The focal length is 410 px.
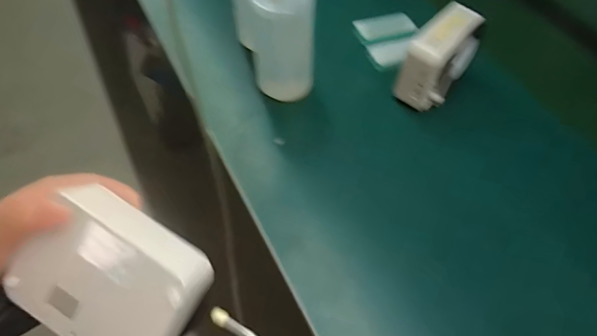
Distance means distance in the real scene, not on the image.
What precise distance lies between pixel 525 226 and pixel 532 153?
107 millimetres

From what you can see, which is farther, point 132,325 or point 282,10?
point 282,10

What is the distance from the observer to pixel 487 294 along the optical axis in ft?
1.873

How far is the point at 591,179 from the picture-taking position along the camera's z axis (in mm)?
510

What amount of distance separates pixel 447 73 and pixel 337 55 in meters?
0.277

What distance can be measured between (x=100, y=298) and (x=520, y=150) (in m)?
0.569

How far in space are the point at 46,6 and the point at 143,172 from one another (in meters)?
1.134

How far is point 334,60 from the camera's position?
0.775 m

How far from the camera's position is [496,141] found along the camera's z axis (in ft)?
2.049

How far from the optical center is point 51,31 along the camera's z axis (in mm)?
2084

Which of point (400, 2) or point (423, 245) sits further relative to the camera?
point (400, 2)

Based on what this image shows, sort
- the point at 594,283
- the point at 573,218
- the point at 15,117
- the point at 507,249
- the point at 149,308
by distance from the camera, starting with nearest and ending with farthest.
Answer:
the point at 149,308 < the point at 594,283 < the point at 573,218 < the point at 507,249 < the point at 15,117

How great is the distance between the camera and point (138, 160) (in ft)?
5.130

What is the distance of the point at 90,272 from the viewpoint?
0.988ft

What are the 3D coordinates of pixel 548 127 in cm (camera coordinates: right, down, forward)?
(36.4, -5.8, 58.7)

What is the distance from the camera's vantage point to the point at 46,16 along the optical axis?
2.046 metres

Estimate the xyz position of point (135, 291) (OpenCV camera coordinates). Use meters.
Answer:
(-0.112, 0.085, 0.290)

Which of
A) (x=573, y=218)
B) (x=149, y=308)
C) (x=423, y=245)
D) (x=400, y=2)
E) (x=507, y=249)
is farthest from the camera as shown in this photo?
(x=400, y=2)

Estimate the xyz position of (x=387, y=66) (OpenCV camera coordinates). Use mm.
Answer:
(131, -149, 609)

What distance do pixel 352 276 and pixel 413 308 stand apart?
0.370ft

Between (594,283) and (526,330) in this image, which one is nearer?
(594,283)

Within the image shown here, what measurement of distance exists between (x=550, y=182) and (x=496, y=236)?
105 millimetres

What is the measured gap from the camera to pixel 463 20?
1.705ft
